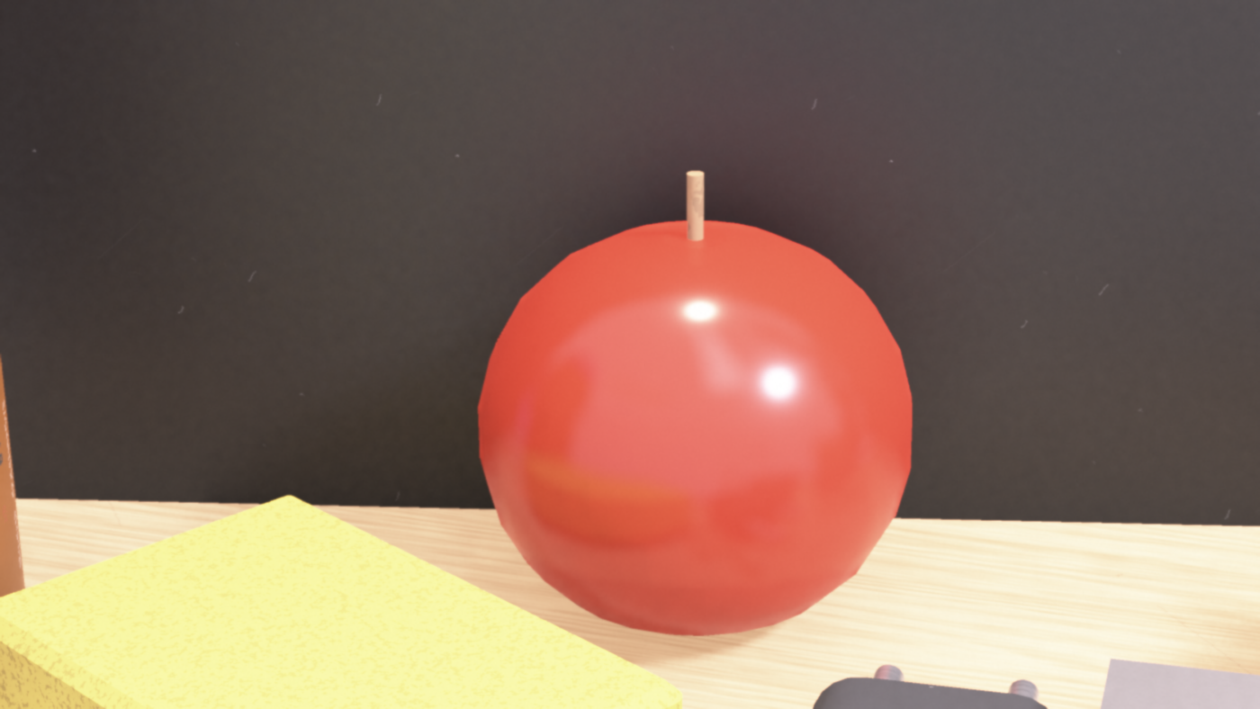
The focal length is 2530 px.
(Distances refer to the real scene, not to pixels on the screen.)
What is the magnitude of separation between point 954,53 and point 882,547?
0.083 meters

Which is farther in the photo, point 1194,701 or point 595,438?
point 595,438

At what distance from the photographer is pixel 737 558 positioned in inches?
14.41

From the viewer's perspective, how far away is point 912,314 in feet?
1.382

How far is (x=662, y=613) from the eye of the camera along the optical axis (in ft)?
1.228

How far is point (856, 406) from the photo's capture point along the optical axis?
1.210 feet

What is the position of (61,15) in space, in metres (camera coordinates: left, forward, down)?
(0.093, 0.414, -0.055)

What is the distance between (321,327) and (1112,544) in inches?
5.45

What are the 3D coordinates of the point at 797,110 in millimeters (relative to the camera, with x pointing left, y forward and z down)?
(-27, 410, -40)

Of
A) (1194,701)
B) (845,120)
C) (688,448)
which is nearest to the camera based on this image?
(1194,701)

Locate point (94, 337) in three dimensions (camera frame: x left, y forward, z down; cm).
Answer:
(9.2, 43.4, -0.3)

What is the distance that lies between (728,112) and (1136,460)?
92 mm

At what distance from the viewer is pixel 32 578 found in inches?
16.39

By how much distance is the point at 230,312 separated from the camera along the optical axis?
1.412 ft

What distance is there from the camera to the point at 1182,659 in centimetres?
38.6

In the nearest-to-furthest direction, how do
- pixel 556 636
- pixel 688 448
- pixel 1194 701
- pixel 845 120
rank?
1. pixel 1194 701
2. pixel 556 636
3. pixel 688 448
4. pixel 845 120

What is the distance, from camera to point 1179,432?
42.5cm

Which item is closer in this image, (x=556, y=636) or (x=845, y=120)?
(x=556, y=636)

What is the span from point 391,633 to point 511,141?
0.350 ft

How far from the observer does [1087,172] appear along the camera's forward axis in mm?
410

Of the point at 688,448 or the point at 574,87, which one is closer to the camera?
the point at 688,448

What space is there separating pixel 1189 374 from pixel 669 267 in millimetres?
101

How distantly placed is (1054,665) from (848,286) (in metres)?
0.066
